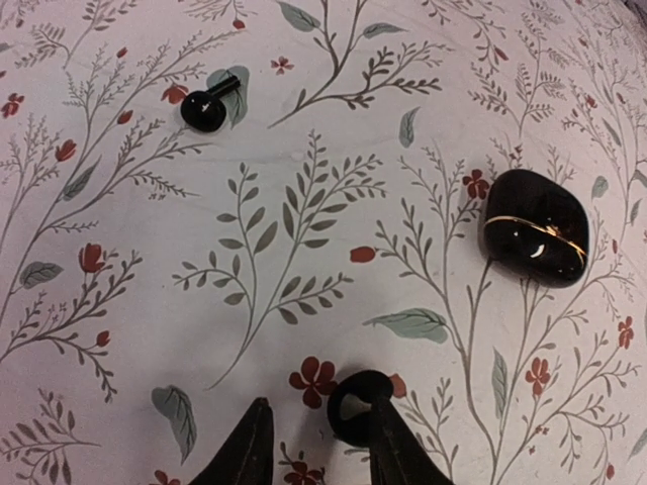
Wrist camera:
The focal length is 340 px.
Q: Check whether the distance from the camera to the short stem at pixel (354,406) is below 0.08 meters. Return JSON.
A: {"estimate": false}
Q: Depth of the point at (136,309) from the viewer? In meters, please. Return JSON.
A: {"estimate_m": 0.108}
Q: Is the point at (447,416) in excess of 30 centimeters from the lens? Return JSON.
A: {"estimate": false}
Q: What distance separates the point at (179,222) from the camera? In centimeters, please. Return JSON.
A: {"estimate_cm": 11.8}
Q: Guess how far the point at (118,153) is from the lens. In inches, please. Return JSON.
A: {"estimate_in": 4.8}
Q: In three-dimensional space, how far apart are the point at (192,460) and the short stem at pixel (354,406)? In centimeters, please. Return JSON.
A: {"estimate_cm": 5.9}
